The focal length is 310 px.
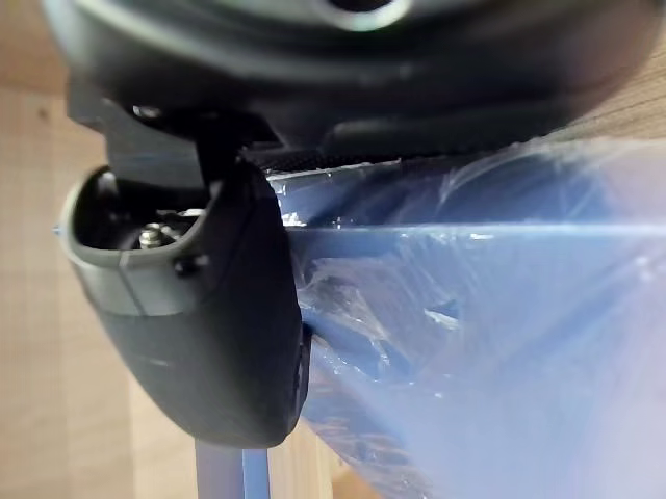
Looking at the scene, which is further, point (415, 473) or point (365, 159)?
point (415, 473)

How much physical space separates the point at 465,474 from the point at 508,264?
11.5 centimetres

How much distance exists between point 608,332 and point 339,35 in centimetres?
7.6

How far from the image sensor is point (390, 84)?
4.8cm

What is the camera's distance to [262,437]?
0.280 feet

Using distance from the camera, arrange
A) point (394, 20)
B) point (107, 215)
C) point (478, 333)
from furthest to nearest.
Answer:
1. point (478, 333)
2. point (107, 215)
3. point (394, 20)

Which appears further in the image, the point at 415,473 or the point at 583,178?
the point at 415,473

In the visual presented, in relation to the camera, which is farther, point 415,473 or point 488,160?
point 415,473

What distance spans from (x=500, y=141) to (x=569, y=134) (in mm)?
28

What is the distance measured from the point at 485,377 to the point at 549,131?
0.068 m

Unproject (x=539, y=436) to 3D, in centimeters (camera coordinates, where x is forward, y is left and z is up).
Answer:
(9.7, -6.2, -5.7)

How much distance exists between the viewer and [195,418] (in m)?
0.074

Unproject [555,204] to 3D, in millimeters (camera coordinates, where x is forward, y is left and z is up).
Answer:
(61, -42, 9)

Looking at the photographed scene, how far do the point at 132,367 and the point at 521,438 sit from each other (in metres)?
0.115

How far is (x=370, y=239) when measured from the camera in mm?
81

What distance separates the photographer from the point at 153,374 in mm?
64

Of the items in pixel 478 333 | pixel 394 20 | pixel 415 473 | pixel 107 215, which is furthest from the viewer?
pixel 415 473

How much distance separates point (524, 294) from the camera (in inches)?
2.75

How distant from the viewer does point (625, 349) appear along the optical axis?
6.6cm

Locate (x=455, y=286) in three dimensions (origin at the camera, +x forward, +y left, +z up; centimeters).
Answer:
(7.8, -2.9, -0.8)

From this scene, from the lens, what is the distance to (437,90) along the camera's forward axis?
4.9cm

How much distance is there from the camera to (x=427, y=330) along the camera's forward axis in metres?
0.092

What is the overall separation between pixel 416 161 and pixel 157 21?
60 millimetres
